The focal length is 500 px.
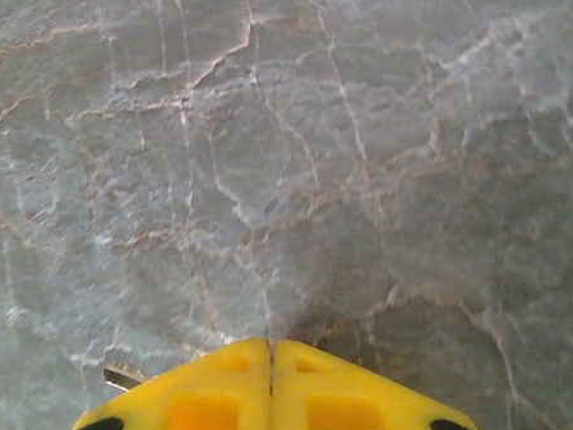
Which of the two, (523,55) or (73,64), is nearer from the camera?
(523,55)

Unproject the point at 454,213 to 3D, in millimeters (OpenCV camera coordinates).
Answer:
(29, 0, 86)

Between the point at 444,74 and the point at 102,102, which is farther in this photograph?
the point at 102,102

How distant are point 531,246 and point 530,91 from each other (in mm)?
25

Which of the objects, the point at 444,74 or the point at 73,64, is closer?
the point at 444,74

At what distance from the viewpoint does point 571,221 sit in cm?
7.9

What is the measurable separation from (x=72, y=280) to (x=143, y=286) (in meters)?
0.023

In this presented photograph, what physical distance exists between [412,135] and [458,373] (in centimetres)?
4.2

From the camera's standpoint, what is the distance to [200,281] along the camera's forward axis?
0.357 feet

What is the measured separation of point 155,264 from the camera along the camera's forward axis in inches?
4.47

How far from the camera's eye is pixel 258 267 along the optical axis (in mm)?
102

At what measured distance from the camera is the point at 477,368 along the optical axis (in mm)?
87

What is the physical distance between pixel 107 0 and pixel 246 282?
7.3 cm

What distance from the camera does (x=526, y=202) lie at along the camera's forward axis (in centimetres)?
8.1

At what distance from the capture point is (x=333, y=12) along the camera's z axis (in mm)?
91

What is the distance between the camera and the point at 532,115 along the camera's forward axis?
0.260 ft

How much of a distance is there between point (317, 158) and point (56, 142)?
0.070 m

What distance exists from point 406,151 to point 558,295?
0.033m

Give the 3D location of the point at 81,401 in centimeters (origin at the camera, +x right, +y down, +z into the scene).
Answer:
(-5.1, 4.6, 12.7)

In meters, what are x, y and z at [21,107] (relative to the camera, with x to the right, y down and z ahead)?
(-0.070, -0.028, 0.128)

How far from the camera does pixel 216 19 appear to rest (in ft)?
0.332
